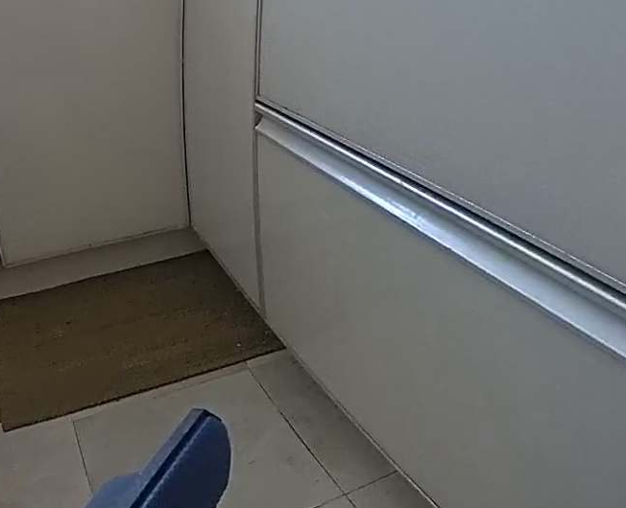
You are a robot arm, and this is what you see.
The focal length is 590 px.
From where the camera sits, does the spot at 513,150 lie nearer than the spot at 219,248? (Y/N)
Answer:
Y
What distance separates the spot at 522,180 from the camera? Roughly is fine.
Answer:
Around 36 centimeters
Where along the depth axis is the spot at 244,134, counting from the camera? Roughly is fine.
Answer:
Around 82 centimeters
